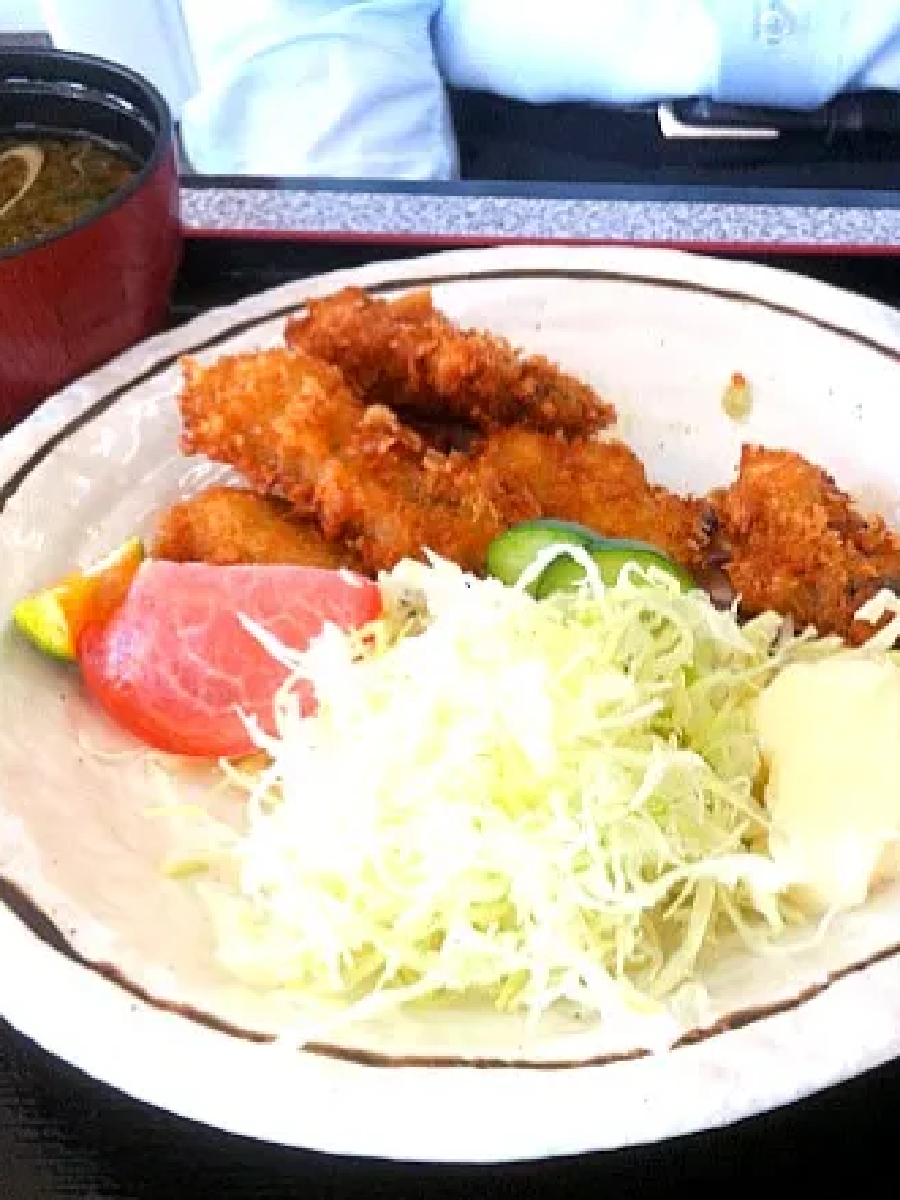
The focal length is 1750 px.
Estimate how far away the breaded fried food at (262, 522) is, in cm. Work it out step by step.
Endpoints: (150, 550), (346, 557)
Real span ≈ 4.3 cm
Span in pixels = √((346 - 150)² + (557 - 550)²) = 196 px
Depth = focal length × real span / span in pixels = 1750 × 4.3 / 196 = 38.4 cm
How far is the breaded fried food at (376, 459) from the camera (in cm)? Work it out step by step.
Endpoints: (183, 368), (483, 557)
Real span ≈ 7.9 cm
Span in pixels = √((483 - 183)² + (557 - 368)²) = 355 px
Depth = focal length × real span / span in pixels = 1750 × 7.9 / 355 = 38.9 cm
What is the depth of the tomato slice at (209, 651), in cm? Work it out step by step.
Endpoints: (108, 619), (376, 617)
Real span ≈ 5.5 cm
Span in pixels = √((376 - 108)² + (619 - 617)²) = 268 px
Depth = focal length × real span / span in pixels = 1750 × 5.5 / 268 = 35.9 cm
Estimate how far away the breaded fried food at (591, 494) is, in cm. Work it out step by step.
Endpoints: (474, 450), (709, 539)
Real span ≈ 5.8 cm
Span in pixels = √((709 - 474)² + (539 - 450)²) = 251 px
Depth = focal length × real span / span in pixels = 1750 × 5.8 / 251 = 40.4 cm
